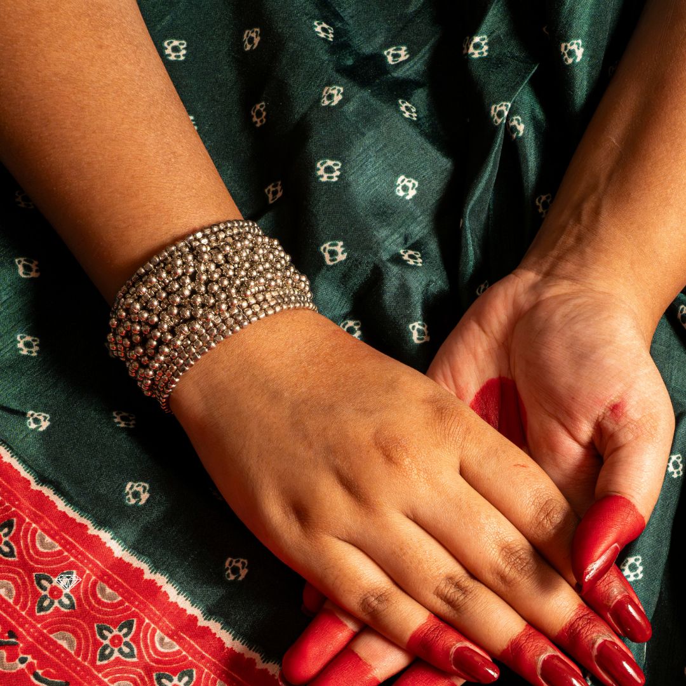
Q: Where along the depth axis is the oxidised silver bracelet, counting from the camera?
A: about 33.1 cm
Q: how far between the oxidised silver bracelet located at x=199, y=300 and the spot at pixel x=313, y=547
A: about 9.2 cm
Q: How far away does the spot at pixel x=623, y=241 sit from the point where this was shot?
A: about 36.6 cm
Q: Distance from the spot at pixel x=623, y=241 to the spot at pixel x=288, y=488?
A: about 15.9 cm
Q: Looking at this photo, what's the depth of the spot at pixel x=313, y=547?
A: about 31.9 cm
